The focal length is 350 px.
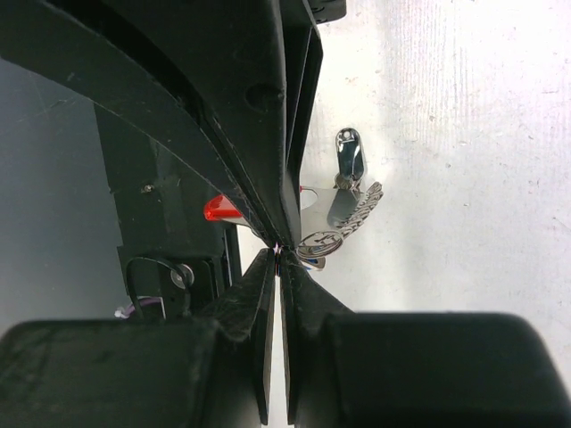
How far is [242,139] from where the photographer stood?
0.089 m

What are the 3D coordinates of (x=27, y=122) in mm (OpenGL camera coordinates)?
(-314, 111, -426)

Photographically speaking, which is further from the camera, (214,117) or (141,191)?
(141,191)

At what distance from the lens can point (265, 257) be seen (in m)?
0.133

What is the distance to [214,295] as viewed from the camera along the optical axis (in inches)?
15.40

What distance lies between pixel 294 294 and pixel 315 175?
253mm

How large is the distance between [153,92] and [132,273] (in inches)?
15.89

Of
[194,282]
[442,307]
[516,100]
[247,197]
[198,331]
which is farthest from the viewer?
[194,282]

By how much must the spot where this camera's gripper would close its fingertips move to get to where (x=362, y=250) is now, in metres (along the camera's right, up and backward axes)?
(0.080, -0.018, -0.193)

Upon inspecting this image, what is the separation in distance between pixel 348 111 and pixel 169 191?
0.210 metres

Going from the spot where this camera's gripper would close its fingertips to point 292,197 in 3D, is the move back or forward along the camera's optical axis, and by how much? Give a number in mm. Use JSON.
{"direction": "back", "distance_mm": 23}

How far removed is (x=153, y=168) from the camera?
15.30 inches

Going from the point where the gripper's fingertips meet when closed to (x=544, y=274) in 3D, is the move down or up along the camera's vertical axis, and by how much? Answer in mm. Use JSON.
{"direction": "down", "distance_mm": 35}

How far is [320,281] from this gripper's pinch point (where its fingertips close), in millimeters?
223

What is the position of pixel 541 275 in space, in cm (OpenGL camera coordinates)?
(22.5, -5.4, -30.3)

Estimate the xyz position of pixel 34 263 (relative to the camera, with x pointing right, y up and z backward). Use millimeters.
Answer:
(-344, -70, -479)

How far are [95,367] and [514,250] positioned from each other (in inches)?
13.83

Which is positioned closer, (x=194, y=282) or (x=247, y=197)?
(x=247, y=197)

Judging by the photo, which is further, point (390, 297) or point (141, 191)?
point (141, 191)

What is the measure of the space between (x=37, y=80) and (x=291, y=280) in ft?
1.492

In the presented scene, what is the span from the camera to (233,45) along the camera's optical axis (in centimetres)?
6.1

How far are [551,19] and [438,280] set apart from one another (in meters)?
0.227

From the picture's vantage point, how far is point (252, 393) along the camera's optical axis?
2.49 inches

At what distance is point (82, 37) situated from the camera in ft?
0.179

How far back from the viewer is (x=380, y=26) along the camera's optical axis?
295 millimetres

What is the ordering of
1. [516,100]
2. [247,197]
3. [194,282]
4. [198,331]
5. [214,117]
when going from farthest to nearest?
[194,282] > [516,100] > [247,197] > [214,117] > [198,331]

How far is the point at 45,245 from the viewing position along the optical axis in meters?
0.465
